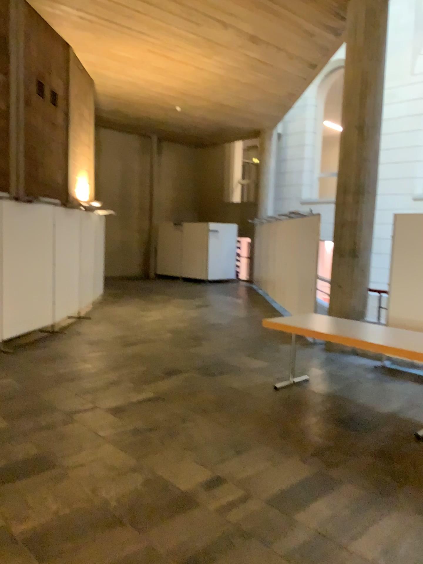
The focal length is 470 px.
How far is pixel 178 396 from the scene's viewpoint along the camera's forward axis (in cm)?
454

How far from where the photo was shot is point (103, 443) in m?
3.54

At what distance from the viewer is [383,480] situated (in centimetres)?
315

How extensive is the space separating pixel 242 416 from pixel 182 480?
1195 millimetres

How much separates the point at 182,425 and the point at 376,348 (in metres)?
1.78

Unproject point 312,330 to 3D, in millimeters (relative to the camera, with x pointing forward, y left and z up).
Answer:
(4578, -997, -533)

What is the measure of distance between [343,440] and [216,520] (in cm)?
151

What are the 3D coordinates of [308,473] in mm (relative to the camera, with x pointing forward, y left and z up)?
(3197, -667, -1348)

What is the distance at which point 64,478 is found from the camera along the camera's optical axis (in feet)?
9.90

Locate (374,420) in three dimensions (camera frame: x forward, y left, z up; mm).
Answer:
(4195, -1466, -1297)

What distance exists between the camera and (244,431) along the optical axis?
3.82m

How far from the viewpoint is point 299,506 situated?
2801mm

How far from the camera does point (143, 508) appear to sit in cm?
271

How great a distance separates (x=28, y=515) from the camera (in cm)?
261

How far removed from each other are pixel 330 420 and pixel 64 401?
95.3 inches

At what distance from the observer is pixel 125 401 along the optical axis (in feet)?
14.4
